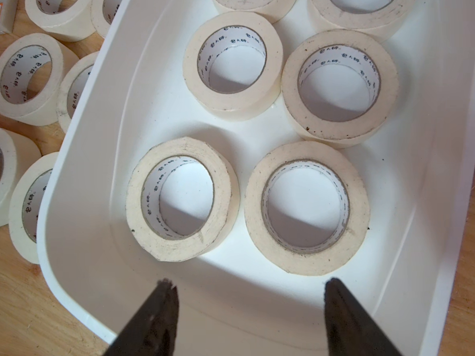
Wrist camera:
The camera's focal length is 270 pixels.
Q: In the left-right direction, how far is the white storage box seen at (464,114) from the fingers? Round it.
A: Right: 16 centimetres.
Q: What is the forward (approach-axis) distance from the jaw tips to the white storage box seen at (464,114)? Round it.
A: 13 centimetres.
